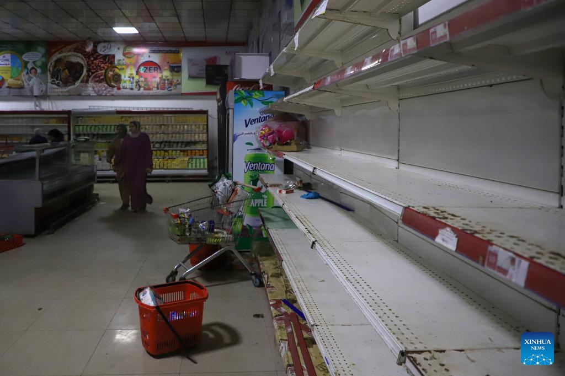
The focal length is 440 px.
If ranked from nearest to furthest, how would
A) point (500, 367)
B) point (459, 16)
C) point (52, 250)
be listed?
point (459, 16) < point (500, 367) < point (52, 250)

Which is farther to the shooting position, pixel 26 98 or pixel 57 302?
pixel 26 98

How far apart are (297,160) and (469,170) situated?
1588 mm

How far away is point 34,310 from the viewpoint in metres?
3.65

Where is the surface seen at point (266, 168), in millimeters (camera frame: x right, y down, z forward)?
(-202, -243, 5512)

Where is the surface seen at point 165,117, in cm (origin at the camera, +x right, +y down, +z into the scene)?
(-324, -194, 1227)

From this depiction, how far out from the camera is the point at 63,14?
9992 mm

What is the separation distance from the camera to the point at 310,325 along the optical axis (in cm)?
198

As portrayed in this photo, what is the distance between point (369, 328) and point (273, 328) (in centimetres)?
158

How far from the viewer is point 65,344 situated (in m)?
3.07

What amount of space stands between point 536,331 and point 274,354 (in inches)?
78.5

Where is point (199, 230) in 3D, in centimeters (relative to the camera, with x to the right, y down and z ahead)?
(-78, 40, 418)

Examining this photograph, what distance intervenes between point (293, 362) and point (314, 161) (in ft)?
3.96

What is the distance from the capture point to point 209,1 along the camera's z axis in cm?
920

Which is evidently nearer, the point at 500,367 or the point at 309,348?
the point at 500,367

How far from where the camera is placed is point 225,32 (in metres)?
11.8

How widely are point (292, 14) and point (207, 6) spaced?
508 cm

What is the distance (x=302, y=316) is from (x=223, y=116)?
15.8 feet

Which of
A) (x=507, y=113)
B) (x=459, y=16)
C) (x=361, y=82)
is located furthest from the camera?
(x=361, y=82)

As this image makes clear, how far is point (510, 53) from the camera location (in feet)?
3.76

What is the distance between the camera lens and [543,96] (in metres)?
1.28

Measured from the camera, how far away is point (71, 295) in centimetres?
400

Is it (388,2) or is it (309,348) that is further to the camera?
(309,348)
